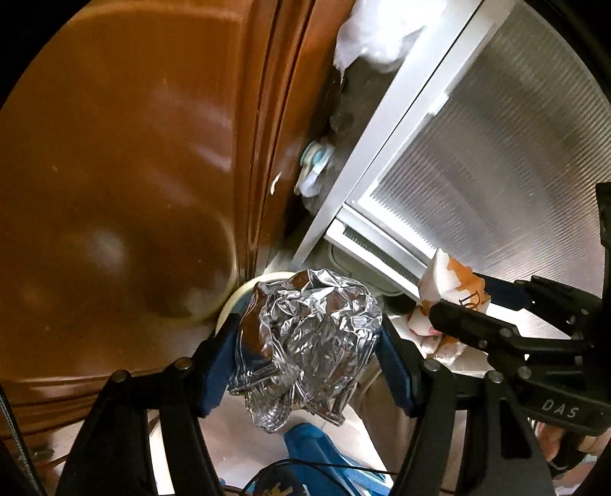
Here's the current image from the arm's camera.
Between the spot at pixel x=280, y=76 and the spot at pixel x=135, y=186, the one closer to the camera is the spot at pixel x=135, y=186.
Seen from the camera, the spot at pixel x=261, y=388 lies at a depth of 8.6 centimetres.
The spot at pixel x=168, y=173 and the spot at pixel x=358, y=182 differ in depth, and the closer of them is the spot at pixel x=168, y=173.
